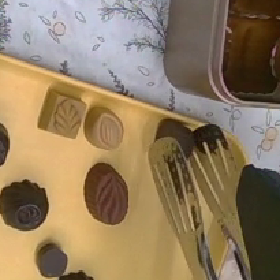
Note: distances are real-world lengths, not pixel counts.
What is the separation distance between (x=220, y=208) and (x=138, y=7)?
5.17 inches

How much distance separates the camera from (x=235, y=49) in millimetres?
343

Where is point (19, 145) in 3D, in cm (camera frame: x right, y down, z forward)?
(-6.9, 0.3, 33.0)

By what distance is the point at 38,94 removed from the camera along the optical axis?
328mm

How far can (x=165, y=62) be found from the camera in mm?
358

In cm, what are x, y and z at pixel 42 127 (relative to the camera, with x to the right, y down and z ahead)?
(-5.5, -0.7, 32.7)

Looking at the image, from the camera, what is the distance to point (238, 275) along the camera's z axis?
41.3cm

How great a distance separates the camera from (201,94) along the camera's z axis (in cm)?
34.3

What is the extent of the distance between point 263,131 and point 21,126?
0.165 metres

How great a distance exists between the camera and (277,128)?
0.405 meters

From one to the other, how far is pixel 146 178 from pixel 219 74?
89mm

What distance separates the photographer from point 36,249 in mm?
347

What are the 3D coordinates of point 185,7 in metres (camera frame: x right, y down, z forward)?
(0.025, -0.076, 0.336)

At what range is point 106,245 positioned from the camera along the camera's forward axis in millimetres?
366

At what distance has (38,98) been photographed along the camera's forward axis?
32.9cm

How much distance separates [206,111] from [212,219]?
69 millimetres

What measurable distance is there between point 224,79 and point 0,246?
161 mm
